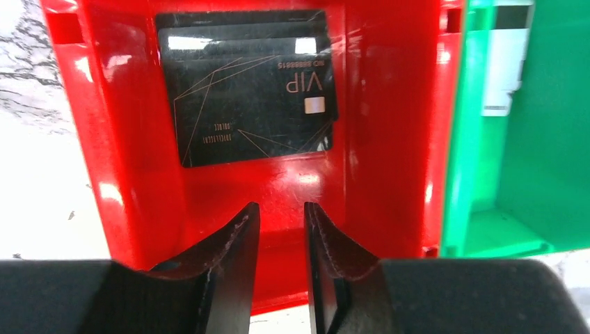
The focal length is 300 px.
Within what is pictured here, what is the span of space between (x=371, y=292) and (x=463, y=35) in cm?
9.5

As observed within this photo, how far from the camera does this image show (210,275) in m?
0.066

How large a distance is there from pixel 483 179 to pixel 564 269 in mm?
151

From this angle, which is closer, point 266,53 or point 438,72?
point 438,72

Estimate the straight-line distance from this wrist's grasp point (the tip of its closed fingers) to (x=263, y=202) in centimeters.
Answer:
3.5

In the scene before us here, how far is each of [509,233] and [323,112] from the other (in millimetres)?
148

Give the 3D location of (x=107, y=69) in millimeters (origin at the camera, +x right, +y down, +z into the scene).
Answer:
(-55, -29, 86)

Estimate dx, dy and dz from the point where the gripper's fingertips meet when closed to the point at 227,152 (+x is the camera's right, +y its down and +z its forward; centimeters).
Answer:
(-3.1, -2.8, 1.5)

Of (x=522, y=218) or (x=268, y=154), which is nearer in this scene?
(x=268, y=154)

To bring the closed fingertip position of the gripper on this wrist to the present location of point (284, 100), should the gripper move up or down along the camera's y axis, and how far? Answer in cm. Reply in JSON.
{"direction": "up", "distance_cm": 5.7}

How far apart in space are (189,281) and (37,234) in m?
0.159

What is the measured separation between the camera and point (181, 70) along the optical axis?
14.7 centimetres

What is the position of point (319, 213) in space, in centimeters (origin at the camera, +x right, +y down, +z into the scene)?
(0.9, 1.8, 12.3)

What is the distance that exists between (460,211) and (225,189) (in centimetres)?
11.9

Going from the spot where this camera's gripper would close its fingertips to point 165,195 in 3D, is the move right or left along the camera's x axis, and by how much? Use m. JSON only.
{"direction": "left", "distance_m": 0.051}

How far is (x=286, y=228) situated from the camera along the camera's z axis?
19.0cm

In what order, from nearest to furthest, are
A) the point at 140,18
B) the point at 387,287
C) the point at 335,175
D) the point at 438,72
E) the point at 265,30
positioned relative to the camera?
the point at 387,287 < the point at 438,72 < the point at 140,18 < the point at 265,30 < the point at 335,175

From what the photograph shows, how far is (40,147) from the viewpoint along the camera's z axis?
147 mm

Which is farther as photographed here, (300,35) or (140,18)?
(300,35)

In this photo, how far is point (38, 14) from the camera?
132 millimetres

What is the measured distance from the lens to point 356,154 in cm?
17.1

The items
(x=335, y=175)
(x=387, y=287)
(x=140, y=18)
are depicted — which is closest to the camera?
(x=387, y=287)

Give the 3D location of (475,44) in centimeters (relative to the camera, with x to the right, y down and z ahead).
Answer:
(5.9, -4.2, 10.0)

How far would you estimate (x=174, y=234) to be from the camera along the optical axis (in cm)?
14.2

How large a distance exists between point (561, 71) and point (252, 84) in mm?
175

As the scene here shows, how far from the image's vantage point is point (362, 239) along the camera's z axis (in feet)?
0.573

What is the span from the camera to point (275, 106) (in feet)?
0.542
